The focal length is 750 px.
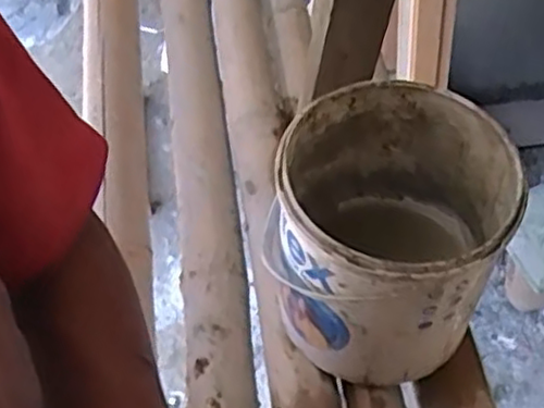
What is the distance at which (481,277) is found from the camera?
0.541 m

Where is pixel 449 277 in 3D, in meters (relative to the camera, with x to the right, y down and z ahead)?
(0.122, 0.051, 0.508)

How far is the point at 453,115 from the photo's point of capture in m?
0.608

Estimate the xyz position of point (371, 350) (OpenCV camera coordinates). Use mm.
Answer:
(78, 115, 585)

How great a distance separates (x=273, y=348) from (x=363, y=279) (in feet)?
0.643

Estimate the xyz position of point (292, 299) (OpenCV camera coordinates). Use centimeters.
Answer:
(1.7, 8.0, 62.2)

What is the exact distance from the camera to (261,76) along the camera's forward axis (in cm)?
90.5

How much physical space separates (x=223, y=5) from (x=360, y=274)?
0.629 m

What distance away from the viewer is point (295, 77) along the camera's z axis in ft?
2.963

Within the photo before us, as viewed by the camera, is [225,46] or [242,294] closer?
[242,294]

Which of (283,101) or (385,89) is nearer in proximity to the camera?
(385,89)

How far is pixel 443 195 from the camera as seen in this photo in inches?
26.91

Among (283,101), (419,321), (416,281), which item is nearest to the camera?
(416,281)

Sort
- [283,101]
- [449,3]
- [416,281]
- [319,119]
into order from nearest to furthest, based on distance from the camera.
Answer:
[416,281], [319,119], [283,101], [449,3]

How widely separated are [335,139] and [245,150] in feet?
0.698

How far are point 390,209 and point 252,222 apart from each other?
14.0cm

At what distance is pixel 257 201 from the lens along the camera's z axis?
76.1 centimetres

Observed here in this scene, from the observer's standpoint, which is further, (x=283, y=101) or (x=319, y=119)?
(x=283, y=101)

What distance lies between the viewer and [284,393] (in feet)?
2.113

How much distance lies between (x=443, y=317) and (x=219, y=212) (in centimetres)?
31.4

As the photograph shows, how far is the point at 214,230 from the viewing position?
2.586 feet

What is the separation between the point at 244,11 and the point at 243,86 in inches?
6.61

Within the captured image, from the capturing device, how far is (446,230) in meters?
0.708
